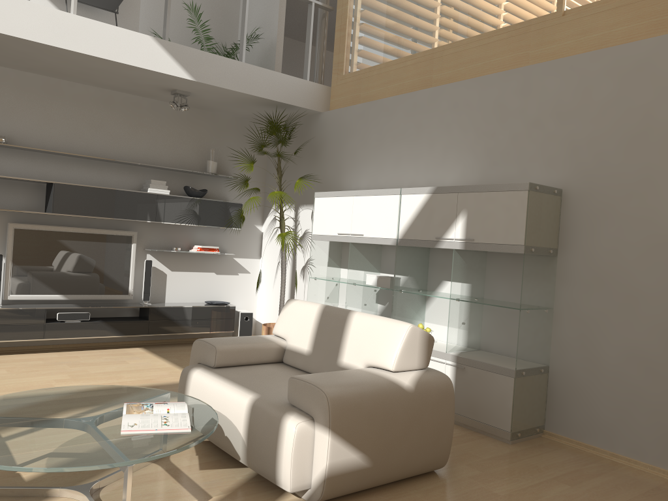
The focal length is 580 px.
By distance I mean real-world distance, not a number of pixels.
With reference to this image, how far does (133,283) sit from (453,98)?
3.79 metres

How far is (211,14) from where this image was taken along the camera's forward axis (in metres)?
7.88

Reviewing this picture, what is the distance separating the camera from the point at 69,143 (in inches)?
230

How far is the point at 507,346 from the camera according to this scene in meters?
4.38

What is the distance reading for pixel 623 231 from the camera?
12.3ft

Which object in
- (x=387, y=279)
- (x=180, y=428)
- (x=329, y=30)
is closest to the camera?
(x=180, y=428)

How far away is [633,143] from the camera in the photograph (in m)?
3.72

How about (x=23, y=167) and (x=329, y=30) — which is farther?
(x=329, y=30)

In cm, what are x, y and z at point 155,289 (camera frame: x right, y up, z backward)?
(-199, -44, -646)

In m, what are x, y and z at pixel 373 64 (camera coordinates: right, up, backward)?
(0.40, 1.90, -5.91)

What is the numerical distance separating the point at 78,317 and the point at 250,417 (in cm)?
345

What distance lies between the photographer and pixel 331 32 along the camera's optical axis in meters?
11.4

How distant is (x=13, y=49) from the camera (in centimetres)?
486

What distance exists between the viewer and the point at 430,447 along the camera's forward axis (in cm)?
312

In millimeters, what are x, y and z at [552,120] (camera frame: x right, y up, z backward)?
(1580, 939, -4175)

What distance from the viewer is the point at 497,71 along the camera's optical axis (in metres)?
4.70

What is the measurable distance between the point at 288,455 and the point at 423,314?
8.38ft

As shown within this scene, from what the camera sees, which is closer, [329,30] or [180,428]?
[180,428]

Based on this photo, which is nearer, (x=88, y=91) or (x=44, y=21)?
(x=44, y=21)

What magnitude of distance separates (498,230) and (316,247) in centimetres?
221

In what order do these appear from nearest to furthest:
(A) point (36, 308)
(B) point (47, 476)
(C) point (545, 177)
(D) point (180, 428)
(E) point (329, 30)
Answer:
(D) point (180, 428)
(B) point (47, 476)
(C) point (545, 177)
(A) point (36, 308)
(E) point (329, 30)

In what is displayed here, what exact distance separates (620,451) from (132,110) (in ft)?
18.0

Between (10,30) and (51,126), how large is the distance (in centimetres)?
134
